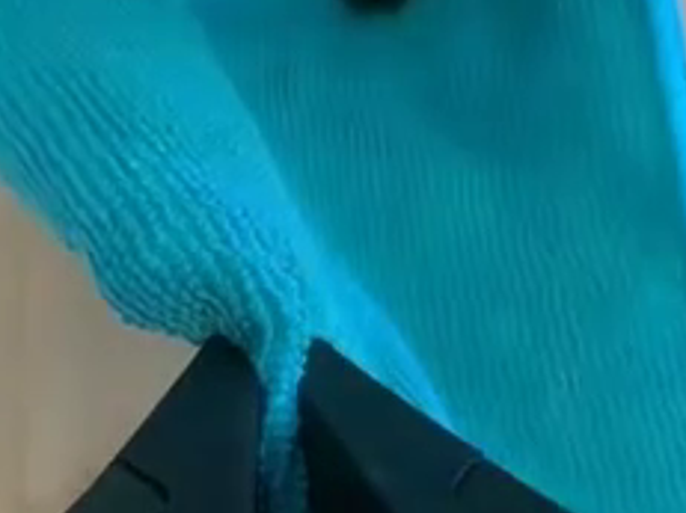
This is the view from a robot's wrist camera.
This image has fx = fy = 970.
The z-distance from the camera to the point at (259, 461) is 77mm.
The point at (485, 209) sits 175mm from the camera.
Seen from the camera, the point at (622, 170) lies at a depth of 175mm.
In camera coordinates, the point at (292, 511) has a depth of 91mm.
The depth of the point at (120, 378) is 184mm.
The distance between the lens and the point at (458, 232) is 173mm.
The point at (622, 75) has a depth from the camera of 179mm.
